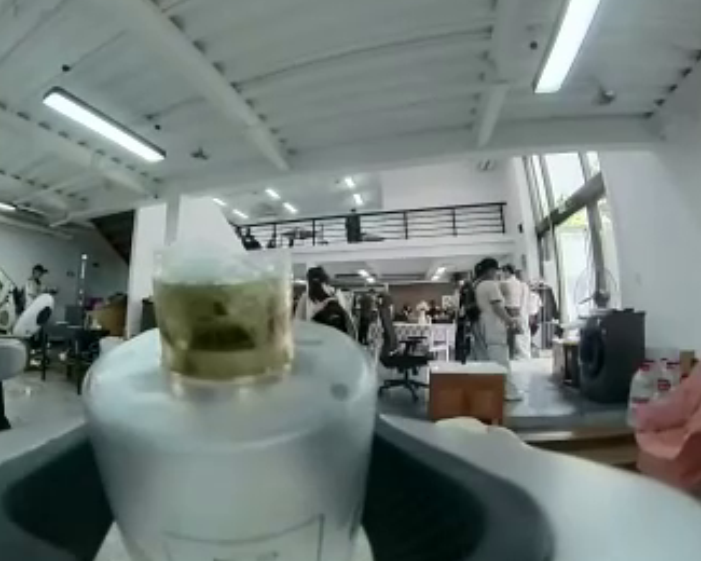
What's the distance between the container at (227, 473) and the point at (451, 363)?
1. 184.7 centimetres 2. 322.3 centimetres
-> 2.
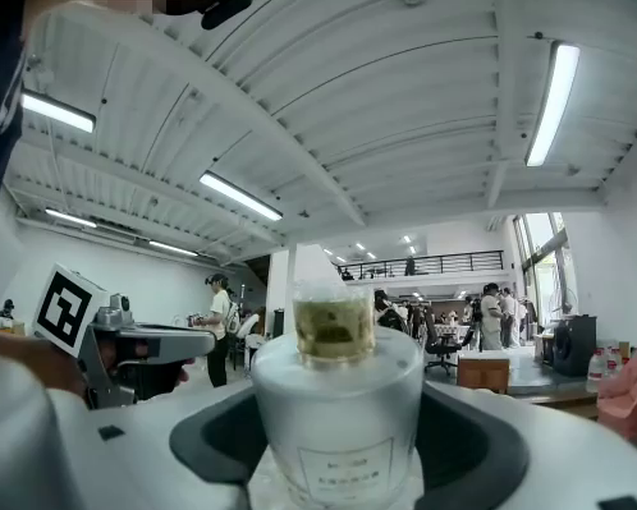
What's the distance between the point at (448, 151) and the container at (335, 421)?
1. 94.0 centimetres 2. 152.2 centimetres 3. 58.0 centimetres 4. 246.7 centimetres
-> 4.
